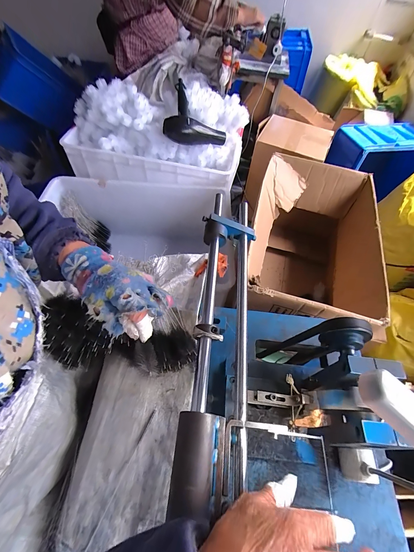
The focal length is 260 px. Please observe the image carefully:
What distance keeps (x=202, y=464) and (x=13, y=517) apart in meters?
0.248

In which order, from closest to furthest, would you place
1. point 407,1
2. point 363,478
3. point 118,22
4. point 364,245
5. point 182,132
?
1. point 363,478
2. point 364,245
3. point 182,132
4. point 118,22
5. point 407,1

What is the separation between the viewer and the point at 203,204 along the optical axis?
0.903 meters

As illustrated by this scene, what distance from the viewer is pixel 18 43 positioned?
128.6cm

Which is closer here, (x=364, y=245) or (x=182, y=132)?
(x=364, y=245)

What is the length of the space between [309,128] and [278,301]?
40.40 inches

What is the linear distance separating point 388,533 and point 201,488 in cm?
28.1

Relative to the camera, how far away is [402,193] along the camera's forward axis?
888mm

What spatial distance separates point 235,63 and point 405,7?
56.48 inches

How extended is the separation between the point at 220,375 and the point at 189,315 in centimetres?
11.0

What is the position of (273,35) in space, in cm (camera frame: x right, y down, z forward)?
(30.5, -110.7, 118.1)

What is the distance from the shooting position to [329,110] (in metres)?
1.879

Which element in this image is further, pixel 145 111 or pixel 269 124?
pixel 269 124

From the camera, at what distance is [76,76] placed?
2.015 m

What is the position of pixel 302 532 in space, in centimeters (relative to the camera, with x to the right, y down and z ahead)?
(7.2, 19.4, 19.4)

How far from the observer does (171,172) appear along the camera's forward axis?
2.906ft

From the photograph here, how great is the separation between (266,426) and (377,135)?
50.53 inches

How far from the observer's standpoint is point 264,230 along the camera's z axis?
75.0cm

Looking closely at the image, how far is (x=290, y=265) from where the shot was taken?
93.8 centimetres

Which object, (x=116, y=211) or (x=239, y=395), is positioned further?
(x=116, y=211)

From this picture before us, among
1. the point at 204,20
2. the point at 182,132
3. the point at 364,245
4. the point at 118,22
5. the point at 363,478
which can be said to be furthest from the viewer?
the point at 118,22

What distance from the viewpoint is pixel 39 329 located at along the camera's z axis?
0.228 meters

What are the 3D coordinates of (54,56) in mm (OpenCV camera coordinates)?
(-1041, -1494, 1748)
